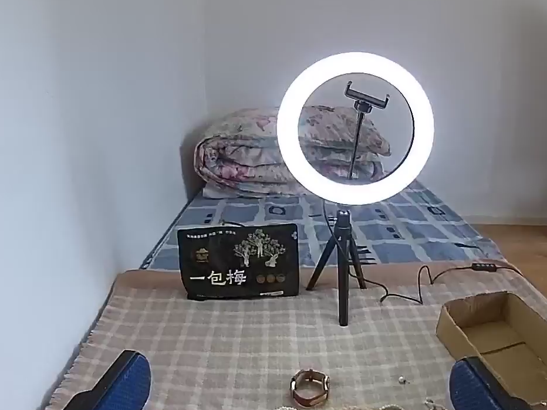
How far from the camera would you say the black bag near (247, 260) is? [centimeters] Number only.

69.6

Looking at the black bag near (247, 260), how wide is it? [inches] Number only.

5.5

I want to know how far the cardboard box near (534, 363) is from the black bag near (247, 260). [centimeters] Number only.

56.6

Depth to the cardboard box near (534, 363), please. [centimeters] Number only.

49.7

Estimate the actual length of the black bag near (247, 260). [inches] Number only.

9.2

